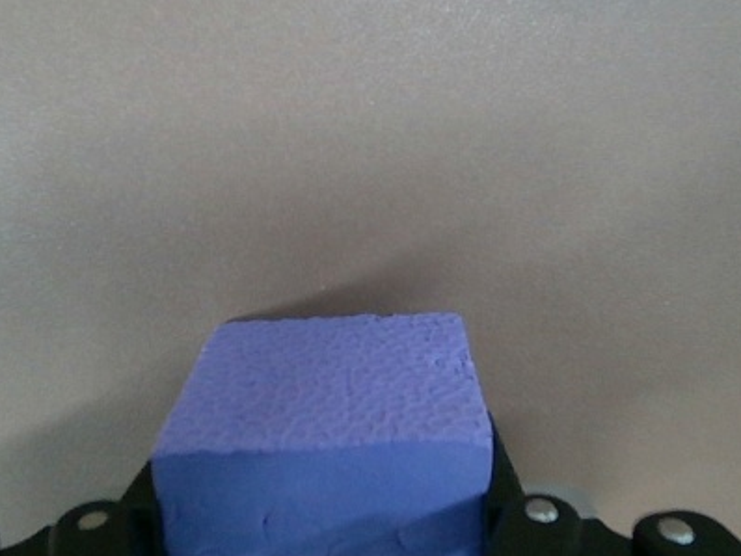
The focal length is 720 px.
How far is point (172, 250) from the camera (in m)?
0.171
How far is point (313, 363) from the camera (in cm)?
14.4
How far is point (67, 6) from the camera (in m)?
0.162
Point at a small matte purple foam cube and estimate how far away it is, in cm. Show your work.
Pixel: (324, 452)
Edge pixels: (153, 467), (490, 467)
Size in the image = 490 − 153 = 337 px
True size ≈ 5.5 cm
Depth = focal length × true size / size in the image = 720 × 5.5 / 337 = 11.8 cm
